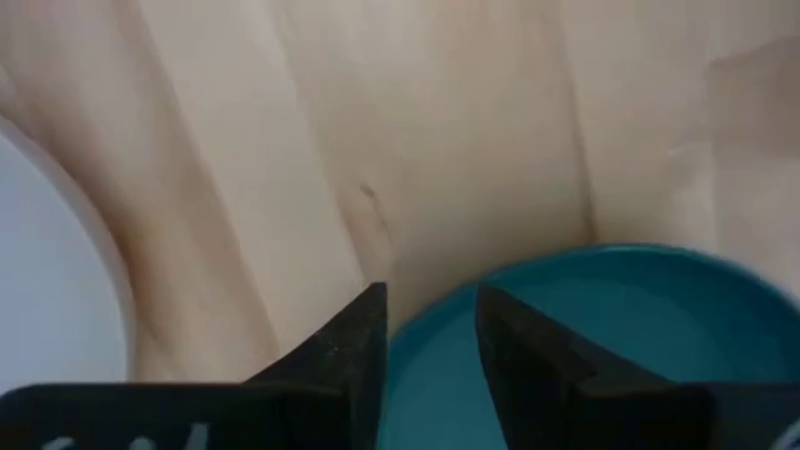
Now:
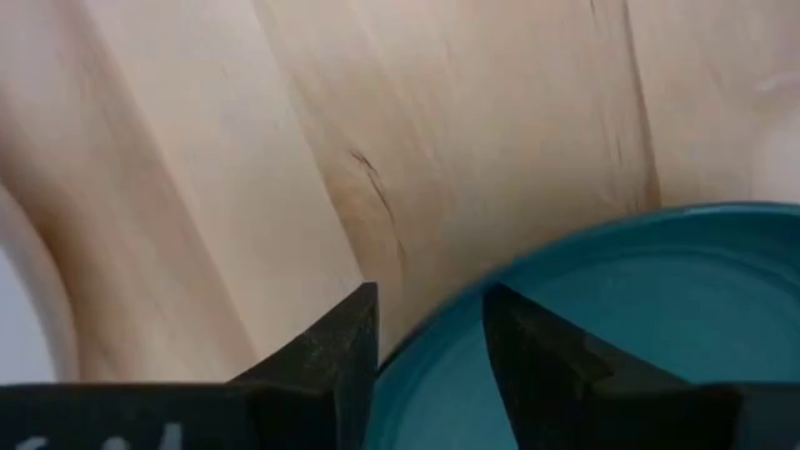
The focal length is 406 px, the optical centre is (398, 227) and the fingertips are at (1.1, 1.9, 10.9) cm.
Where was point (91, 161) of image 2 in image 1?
[159, 186]
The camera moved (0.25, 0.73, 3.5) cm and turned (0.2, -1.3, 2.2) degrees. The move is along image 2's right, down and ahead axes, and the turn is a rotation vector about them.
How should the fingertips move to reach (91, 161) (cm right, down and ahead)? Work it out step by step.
Same point in image 1: (159, 186)
Lens distortion: small
With the camera's turn undone = (159, 186) rotated by (-0.2, 1.3, -2.2) degrees = (170, 197)
Disparity in x = 170 − 91 = 79 px
Pixels from centre = 170 − 398 = -228 px
Depth = (focal length × move right − pixels from centre × move ahead) ÷ disparity = (406 × 0.25 − (-228) × 3.5) ÷ 79 = (101.5 − (-798)) ÷ 79 = 899.5 ÷ 79 = 11.4 cm
Right of the camera = (x − centre x) × depth ÷ focal length = (91 − 398) × 11.4 ÷ 406 = -8.6 cm
Down from the camera = (y − centre y) × depth ÷ focal length = (161 − 227) × 11.4 ÷ 406 = -1.9 cm
From the fingertips = (right, down, depth) − fingertips = (-8.6, -1.9, 11.4) − (1.1, 1.9, 10.9) = (-9.7, -3.8, 0.5) cm
Would the fingertips close on that exact spot? no
